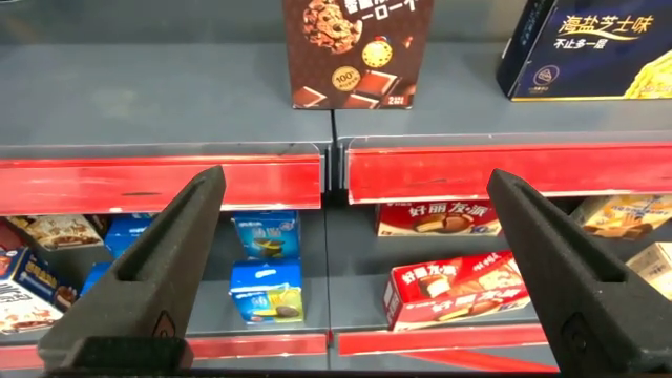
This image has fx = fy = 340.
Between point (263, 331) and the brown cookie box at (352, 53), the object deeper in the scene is point (263, 331).
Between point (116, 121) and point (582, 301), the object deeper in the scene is point (116, 121).
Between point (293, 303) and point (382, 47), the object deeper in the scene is point (293, 303).
